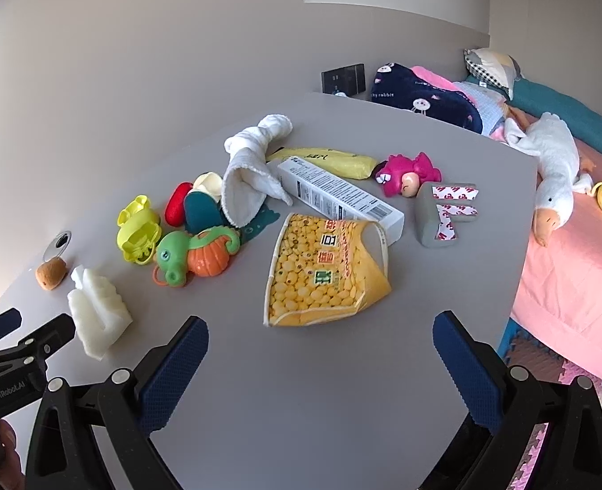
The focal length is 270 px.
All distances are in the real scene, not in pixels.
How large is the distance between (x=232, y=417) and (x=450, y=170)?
333 mm

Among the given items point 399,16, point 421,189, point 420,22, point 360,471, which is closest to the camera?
point 360,471

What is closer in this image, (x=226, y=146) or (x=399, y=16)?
(x=226, y=146)

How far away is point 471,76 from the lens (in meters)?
1.320

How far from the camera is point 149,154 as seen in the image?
1.251 ft

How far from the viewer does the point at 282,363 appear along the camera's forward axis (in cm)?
16.3

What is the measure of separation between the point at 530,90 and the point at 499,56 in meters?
0.316

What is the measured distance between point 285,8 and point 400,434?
649 mm

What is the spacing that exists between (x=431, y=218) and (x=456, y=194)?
5.7cm

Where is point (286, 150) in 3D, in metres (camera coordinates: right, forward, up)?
(-0.019, 0.332, 0.119)

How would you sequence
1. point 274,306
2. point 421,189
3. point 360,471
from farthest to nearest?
point 421,189 > point 274,306 > point 360,471

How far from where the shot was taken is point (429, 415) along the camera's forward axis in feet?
0.412

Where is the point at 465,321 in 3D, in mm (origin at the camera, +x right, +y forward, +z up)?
(116, 163, -55)

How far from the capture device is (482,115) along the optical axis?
0.713m

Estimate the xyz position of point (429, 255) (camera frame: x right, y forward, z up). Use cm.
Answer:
(10.5, 20.7, -0.9)

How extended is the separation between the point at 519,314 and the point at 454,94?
773 millimetres

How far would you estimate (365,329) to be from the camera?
0.173m

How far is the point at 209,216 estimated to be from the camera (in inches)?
9.34

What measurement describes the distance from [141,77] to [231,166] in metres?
0.281

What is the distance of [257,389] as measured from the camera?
0.499 feet

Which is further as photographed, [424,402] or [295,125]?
[295,125]

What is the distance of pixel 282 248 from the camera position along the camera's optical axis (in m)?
0.205

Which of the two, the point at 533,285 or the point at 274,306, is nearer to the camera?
the point at 274,306
